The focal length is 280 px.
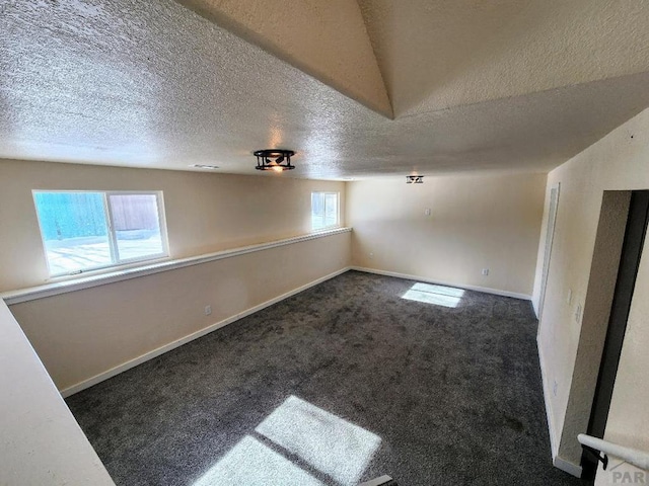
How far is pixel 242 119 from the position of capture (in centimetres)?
110

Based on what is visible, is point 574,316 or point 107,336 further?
point 107,336

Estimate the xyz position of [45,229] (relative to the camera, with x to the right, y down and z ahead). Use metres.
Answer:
(-2.48, -0.12, 2.47)

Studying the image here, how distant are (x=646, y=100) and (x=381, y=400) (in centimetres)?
247

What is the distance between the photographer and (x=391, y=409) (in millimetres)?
2350

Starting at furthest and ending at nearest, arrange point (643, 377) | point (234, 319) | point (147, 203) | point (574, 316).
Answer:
point (234, 319), point (147, 203), point (574, 316), point (643, 377)

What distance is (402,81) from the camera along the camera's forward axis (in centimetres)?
88

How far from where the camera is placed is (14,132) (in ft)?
4.20

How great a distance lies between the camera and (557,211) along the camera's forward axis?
121 inches

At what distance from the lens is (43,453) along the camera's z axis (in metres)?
0.84

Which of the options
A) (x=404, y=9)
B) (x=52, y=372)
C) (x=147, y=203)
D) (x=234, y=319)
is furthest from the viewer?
(x=234, y=319)

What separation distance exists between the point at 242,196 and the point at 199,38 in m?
3.72

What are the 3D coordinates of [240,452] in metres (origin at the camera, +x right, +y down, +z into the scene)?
(-0.59, 1.48, 1.97)

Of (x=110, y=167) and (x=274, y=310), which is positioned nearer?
(x=110, y=167)

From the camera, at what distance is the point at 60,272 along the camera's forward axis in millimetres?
2580

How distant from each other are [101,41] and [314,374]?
9.44ft

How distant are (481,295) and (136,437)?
5.07 meters

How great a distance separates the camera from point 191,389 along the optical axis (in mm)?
2596

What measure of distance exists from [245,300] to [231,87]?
371cm

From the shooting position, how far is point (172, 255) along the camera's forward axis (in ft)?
11.0

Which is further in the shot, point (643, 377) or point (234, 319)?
point (234, 319)

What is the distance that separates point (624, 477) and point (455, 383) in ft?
5.80

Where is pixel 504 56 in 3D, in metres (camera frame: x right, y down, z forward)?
(0.46, -0.48, 0.72)
